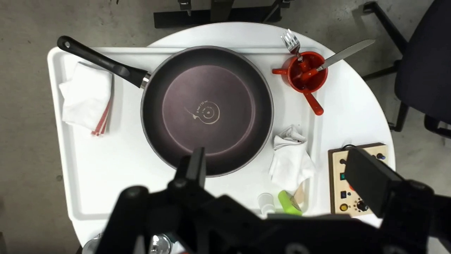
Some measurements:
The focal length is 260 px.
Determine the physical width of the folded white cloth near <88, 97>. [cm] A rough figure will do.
It's about 10 centimetres across.
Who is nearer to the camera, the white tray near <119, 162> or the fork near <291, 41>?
The fork is the nearer one.
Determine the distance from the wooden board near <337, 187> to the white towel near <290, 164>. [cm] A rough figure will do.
Somewhere around 16 centimetres.
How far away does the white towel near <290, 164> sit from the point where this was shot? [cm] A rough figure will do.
Around 64 centimetres.
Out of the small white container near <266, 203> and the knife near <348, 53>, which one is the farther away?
The farther one is the small white container.
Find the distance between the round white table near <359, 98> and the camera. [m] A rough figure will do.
The round white table near <359, 98> sits about 0.68 metres away.
